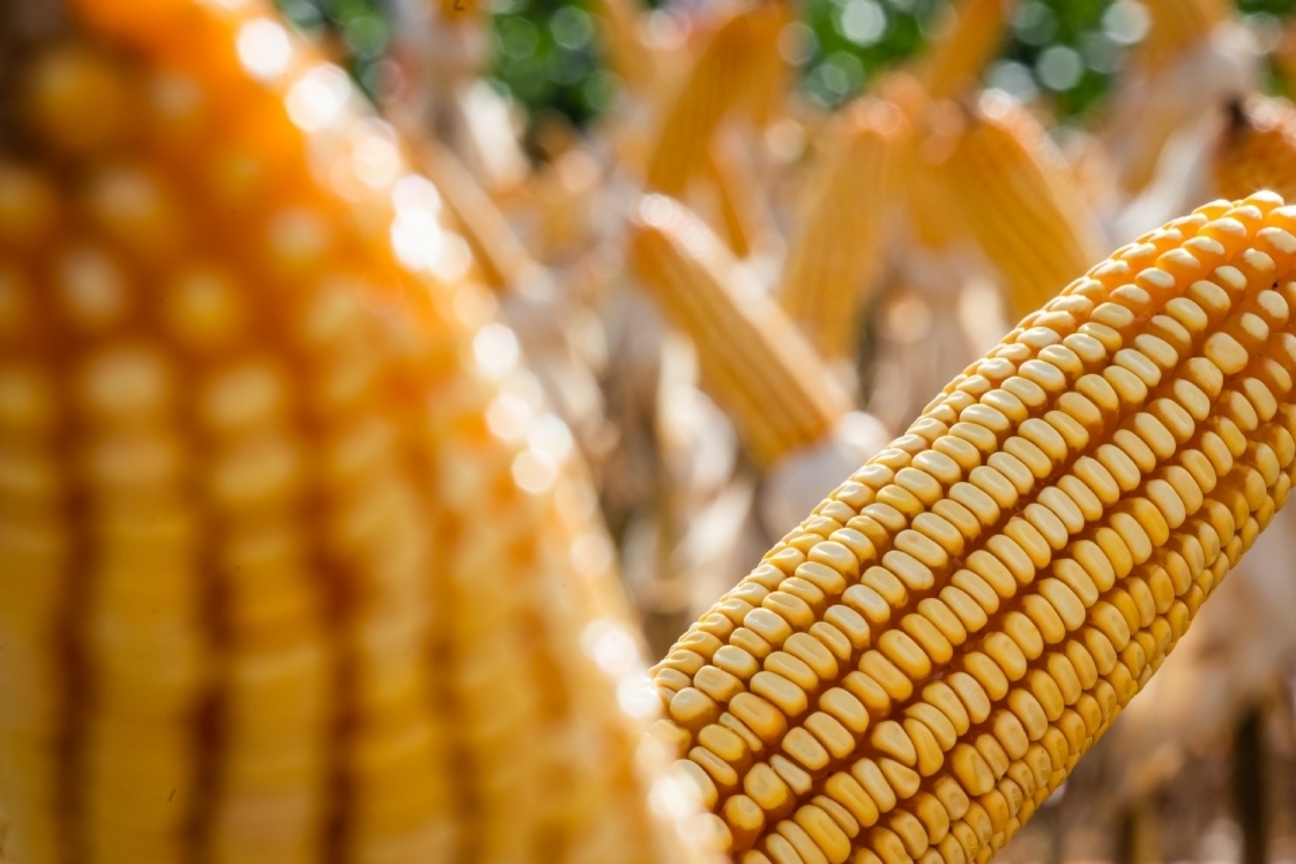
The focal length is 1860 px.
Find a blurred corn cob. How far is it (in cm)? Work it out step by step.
Location: (735, 334)
Edge pixels: (640, 201), (813, 442)
Size in the image = √((813 - 640)² + (442 - 201)²) = 297 px
Physical size ≈ 16.0 cm
Distance from the camera = focal length · physical size / size in the image = 1860 · 16.0 / 297 = 100.2 cm
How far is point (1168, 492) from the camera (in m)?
0.613
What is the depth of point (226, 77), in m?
0.461
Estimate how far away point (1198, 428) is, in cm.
61.8
